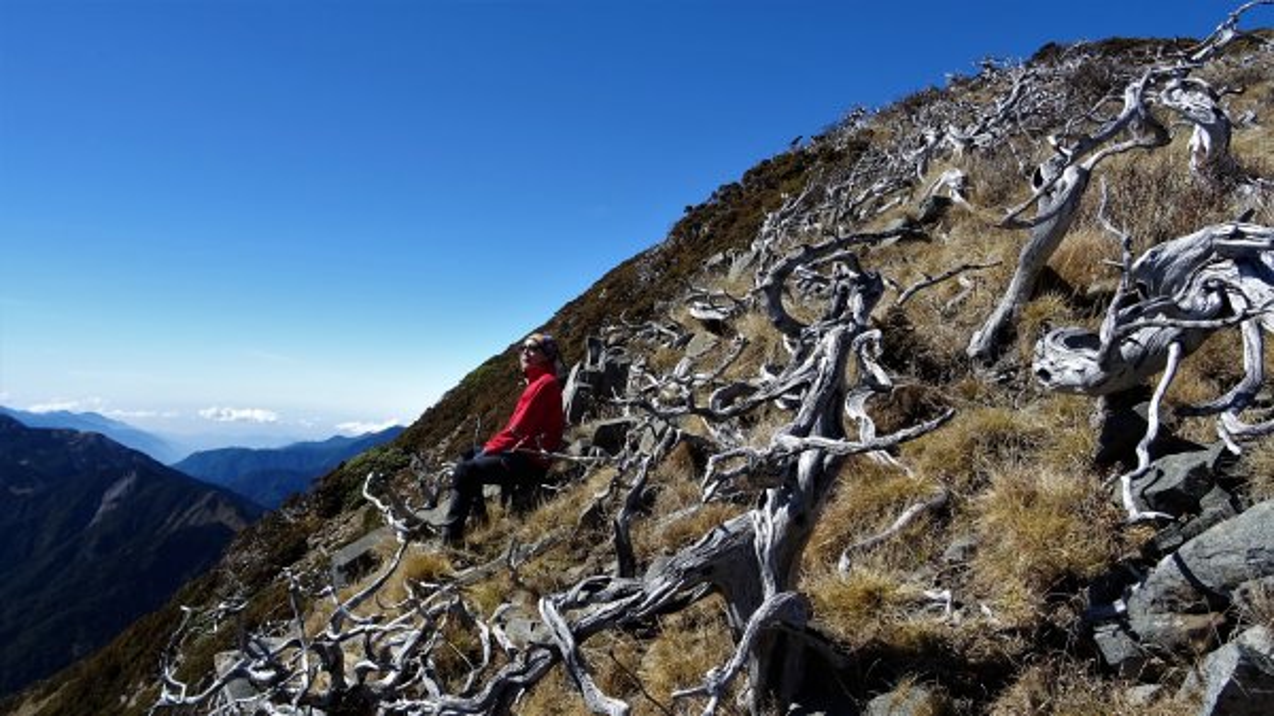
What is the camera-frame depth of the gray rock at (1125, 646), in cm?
292.0
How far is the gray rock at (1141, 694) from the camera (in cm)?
272.9
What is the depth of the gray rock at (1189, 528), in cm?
313.3
